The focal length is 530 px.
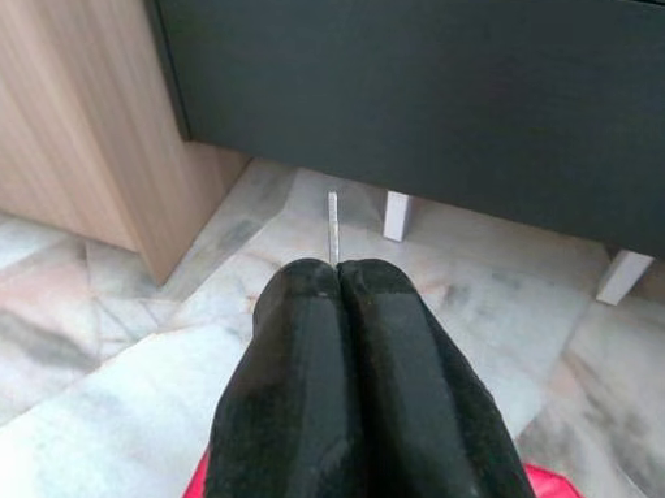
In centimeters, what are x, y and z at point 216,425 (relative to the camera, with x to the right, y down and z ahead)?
(-1.4, 2.1, 6.2)

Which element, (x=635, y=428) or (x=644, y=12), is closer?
(x=644, y=12)

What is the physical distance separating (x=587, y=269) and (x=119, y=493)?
839mm

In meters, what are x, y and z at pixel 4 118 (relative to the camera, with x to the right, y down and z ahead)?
(-0.453, -0.180, 0.723)

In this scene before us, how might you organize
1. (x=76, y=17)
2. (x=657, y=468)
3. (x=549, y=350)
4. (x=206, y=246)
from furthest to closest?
1. (x=206, y=246)
2. (x=549, y=350)
3. (x=657, y=468)
4. (x=76, y=17)

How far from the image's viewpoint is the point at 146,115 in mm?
762

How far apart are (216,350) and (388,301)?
811 mm

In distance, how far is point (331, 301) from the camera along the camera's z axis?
7.2 centimetres

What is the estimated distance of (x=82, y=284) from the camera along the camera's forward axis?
93.2 centimetres

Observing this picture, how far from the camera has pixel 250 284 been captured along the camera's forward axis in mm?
930

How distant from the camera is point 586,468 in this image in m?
0.729

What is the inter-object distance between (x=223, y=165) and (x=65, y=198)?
0.961 feet

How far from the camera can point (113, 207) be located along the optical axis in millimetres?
789

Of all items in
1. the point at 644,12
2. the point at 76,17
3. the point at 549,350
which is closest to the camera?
the point at 644,12

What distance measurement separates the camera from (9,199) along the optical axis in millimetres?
891

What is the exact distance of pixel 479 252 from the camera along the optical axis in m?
0.967

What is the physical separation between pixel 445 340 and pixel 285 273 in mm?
27

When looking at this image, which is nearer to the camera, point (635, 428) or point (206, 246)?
point (635, 428)

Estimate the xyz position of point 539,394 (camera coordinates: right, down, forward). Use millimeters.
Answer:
(314, 222, 797)

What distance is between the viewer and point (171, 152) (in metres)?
0.842

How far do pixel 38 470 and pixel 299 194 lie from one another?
0.650 metres

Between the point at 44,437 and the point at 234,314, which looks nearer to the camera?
the point at 44,437

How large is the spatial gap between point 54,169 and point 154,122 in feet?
0.532
